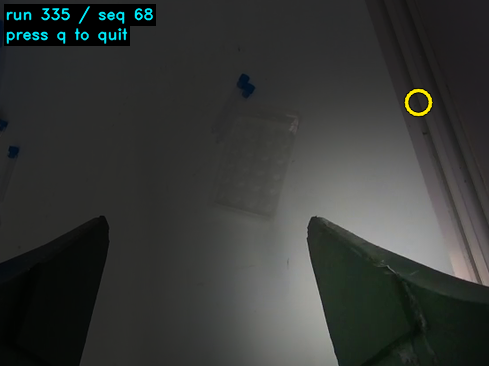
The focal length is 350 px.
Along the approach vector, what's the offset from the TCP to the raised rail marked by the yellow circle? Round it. 25 cm
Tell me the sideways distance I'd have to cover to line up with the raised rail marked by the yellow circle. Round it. 25 cm to the right
